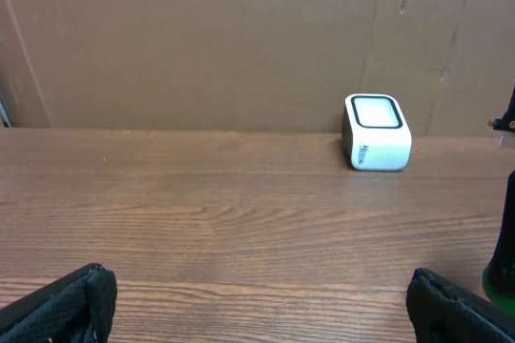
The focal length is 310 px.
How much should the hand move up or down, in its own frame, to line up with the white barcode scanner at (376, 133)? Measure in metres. 0.083 metres down
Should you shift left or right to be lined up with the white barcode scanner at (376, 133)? right
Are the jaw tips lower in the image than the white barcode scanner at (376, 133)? yes
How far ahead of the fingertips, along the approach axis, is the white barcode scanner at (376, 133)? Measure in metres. 0.380 metres
